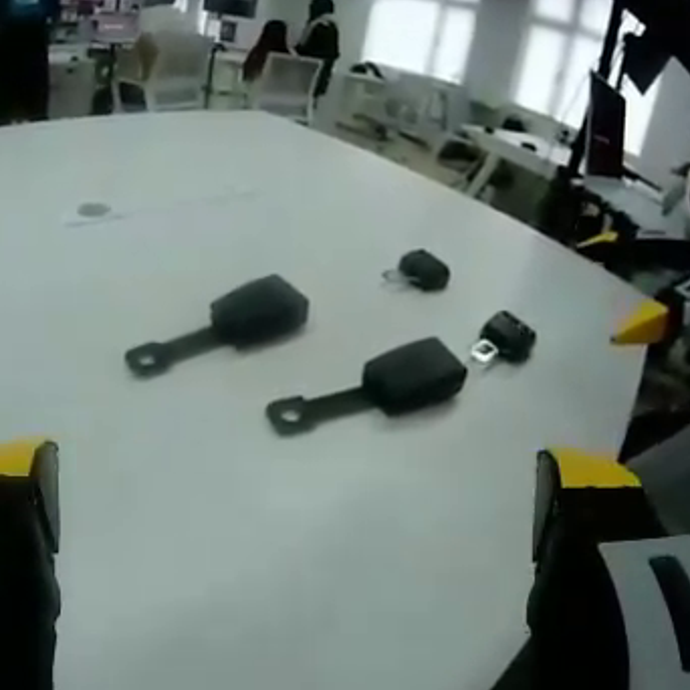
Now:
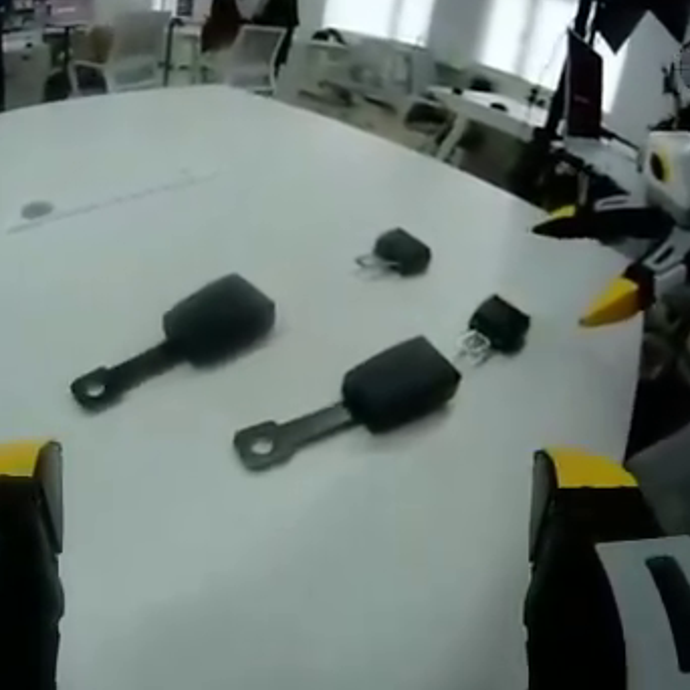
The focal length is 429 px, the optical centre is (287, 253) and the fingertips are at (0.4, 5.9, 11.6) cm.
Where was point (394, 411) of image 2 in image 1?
[409, 399]
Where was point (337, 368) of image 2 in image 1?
[359, 359]
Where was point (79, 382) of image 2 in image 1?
[132, 352]
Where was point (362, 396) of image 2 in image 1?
[381, 384]
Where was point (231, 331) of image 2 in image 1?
[268, 323]
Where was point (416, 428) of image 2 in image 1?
[427, 414]
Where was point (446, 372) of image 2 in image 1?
[456, 368]
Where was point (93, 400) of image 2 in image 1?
[145, 368]
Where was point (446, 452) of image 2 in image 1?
[455, 437]
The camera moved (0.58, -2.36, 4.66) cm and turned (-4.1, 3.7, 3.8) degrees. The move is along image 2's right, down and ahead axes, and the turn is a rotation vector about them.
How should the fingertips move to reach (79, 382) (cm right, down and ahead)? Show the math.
In image 1: (132, 352)
Lens distortion: too large to triangulate
Estimated depth ≈ 25.1 cm
Right of the camera ≈ -13.8 cm
Down from the camera ≈ 8.5 cm
Offset = (right, down, depth) - fingertips = (-13.8, 8.5, 25.1) - (0.4, 5.9, 11.6) = (-14.2, 2.6, 13.5) cm
Is that point where the fingertips would close? no
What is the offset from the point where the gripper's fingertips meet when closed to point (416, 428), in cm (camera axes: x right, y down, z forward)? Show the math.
In image 1: (427, 414)
Lens distortion: noticeable, but triangulation still works here
Corrected for the turn = (427, 414) rotated by (4.1, -3.7, -3.8) degrees = (403, 369)
Shift in y = 369 - 428 = -59 px
Pixels from centre = 369 - 253 = 116 px
Depth = (focal length · move down - pixels from centre · move ahead) / shift = (429 · (-2.36) - 116 · 4.66) / (-59) = (-1012.44 - 540.56) / (-59) = -1553 / (-59) = 26.3 cm
Right of the camera ≈ 8.7 cm
Down from the camera ≈ 11.8 cm
Offset = (right, down, depth) - fingertips = (8.7, 11.8, 26.3) - (0.4, 5.9, 11.6) = (8.3, 5.9, 14.7) cm
Is that point where the fingertips would close? no
